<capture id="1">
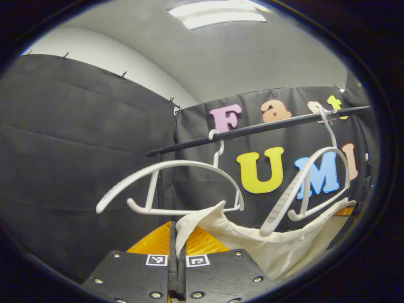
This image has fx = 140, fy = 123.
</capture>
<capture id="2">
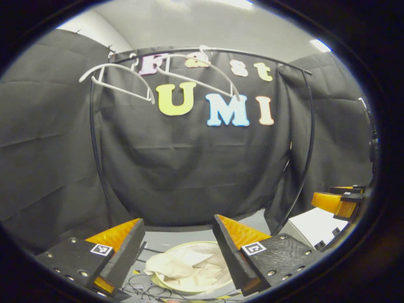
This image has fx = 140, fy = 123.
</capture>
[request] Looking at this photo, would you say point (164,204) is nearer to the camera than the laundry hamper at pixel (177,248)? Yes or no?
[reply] No
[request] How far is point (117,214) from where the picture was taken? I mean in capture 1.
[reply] Approximately 550 mm
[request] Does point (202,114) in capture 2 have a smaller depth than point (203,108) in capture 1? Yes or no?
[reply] Yes
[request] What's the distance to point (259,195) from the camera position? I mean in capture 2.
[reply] Approximately 1137 mm
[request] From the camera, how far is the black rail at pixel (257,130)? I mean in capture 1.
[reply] Approximately 244 mm
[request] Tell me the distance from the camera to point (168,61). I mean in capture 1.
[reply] Approximately 1461 mm
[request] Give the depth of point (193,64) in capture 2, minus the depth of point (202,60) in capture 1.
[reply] -655 mm
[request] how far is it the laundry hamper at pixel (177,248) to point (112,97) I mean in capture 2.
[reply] Approximately 1147 mm
